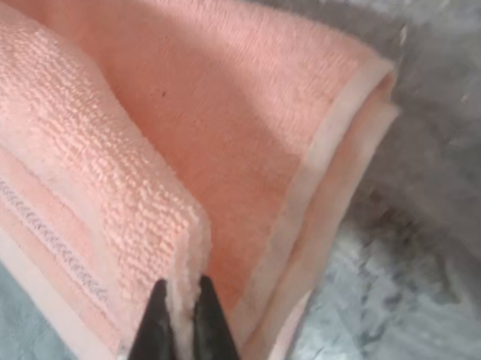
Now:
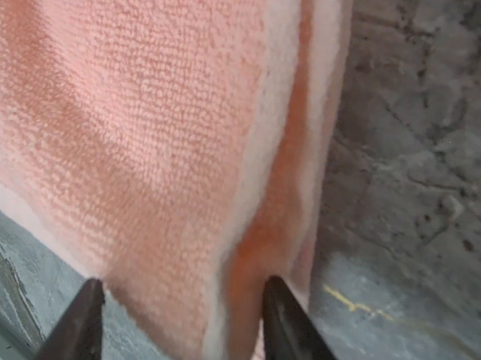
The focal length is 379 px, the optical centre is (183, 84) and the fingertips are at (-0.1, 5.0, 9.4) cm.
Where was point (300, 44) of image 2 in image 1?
[290, 254]
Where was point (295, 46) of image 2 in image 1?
[286, 255]
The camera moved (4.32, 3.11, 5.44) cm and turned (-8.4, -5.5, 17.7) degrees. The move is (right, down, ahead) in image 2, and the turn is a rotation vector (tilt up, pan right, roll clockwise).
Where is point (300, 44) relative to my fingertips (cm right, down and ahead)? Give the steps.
Same point in image 1: (290, 254)
Lens distortion: small, but non-square pixels can throw off triangulation
Estimated depth ≈ 9.7 cm
Right of the camera = (x - centre x) × depth / focal length = (300 - 183) × 9.7 / 379 = 3.0 cm
Down from the camera = (y - centre y) × depth / focal length = (44 - 84) × 9.7 / 379 = -1.0 cm
Offset = (right, down, depth) - fingertips = (3.0, -1.0, 9.7) - (-0.1, 5.0, 9.4) = (3.1, -6.0, 0.3) cm
Between the fingers? no
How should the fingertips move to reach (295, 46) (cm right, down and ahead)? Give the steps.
Same point in image 1: (286, 255)
Lens distortion: small, but non-square pixels can throw off triangulation
Estimated depth ≈ 9.6 cm
Right of the camera = (x - centre x) × depth / focal length = (295 - 183) × 9.6 / 379 = 2.8 cm
Down from the camera = (y - centre y) × depth / focal length = (46 - 84) × 9.6 / 379 = -1.0 cm
Offset = (right, down, depth) - fingertips = (2.8, -1.0, 9.6) - (-0.1, 5.0, 9.4) = (2.9, -6.0, 0.2) cm
Between the fingers? no
